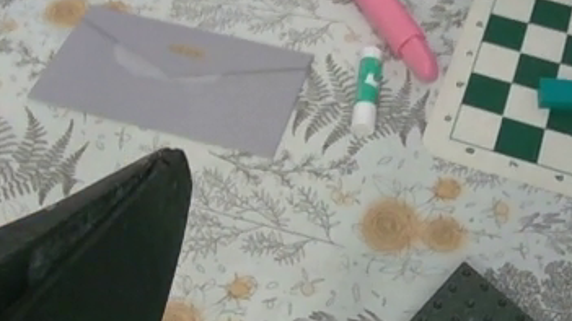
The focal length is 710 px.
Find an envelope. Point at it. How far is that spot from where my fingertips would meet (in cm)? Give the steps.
Where the fingertips would meet: at (387, 161), depth ≈ 14.9 cm
Envelope: at (184, 82), depth ≈ 61.2 cm
Ahead = object depth - fingertip depth = 61.2 - 14.9 = 46.3 cm
Right of the fingertips ≈ -17.8 cm
Down from the fingertips ≈ -1.2 cm
Distance = √(ahead² + right² + down²) = √(46.3² + (-17.8)² + (-1.2)²) = 49.6 cm
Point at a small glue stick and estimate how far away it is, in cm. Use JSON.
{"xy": [367, 75], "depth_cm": 60.3}
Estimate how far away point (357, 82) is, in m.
0.61
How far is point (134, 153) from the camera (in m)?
0.57
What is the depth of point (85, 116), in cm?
58.7
